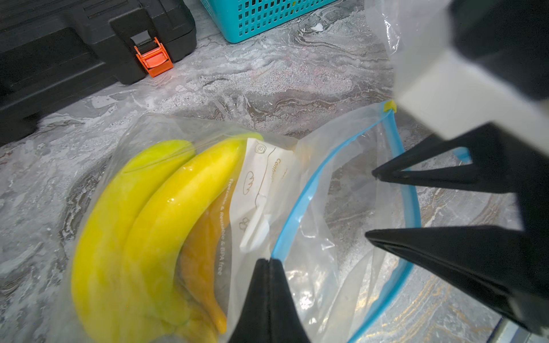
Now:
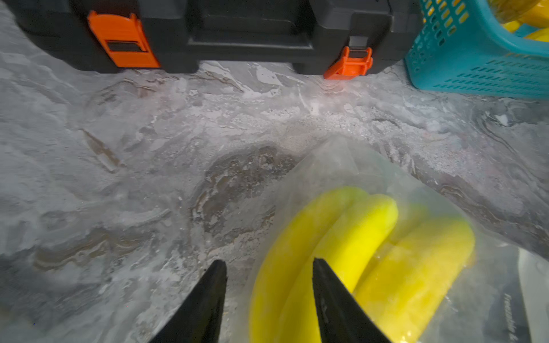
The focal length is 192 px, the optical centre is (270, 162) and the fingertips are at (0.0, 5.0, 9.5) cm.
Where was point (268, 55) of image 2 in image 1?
[73, 86]
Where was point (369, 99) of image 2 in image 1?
[196, 72]
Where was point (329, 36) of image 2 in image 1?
[104, 47]
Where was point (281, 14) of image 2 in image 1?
[75, 51]
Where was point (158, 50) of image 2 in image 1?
out of view
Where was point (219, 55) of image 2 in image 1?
[31, 107]
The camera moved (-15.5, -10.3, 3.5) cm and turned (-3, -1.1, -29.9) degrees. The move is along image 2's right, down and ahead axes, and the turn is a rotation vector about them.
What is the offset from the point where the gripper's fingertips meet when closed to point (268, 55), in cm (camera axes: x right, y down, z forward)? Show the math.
In image 1: (73, 86)
Lens distortion: small
Corrected for the turn = (73, 86) rotated by (3, 1.1, 29.9) degrees = (141, -14)
Parallax in x = 141 - 268 = -127 px
Pixels from centre = 141 - 270 = -129 px
Depth = (focal length · move right - pixels from centre · move ahead) / parallax = (192 · (-15.5) - (-129) · 3.5) / (-127) = (-2976 - (-451.5)) / (-127) = -2524.5 / (-127) = 19.9 cm
Right of the camera ≈ -0.3 cm
Down from the camera ≈ -10.3 cm
Offset = (right, down, depth) - fingertips = (-0.3, -10.3, 19.9) - (0.0, 5.0, 9.5) = (-0.3, -15.3, 10.4) cm
Is that point where the fingertips would close? no
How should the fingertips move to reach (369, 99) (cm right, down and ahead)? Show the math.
In image 1: (196, 72)
Lens distortion: small
Corrected for the turn = (196, 72) rotated by (3, 1.1, 29.9) degrees = (256, 35)
Parallax in x = 256 - 369 = -113 px
Pixels from centre = 256 - 270 = -14 px
Depth = (focal length · move right - pixels from centre · move ahead) / parallax = (192 · (-15.5) - (-14) · 3.5) / (-113) = (-2976 - (-49)) / (-113) = -2927 / (-113) = 25.9 cm
Right of the camera ≈ 13.3 cm
Down from the camera ≈ -7.9 cm
Offset = (right, down, depth) - fingertips = (13.3, -7.9, 25.9) - (0.0, 5.0, 9.5) = (13.3, -12.9, 16.4) cm
Is that point where the fingertips would close? no
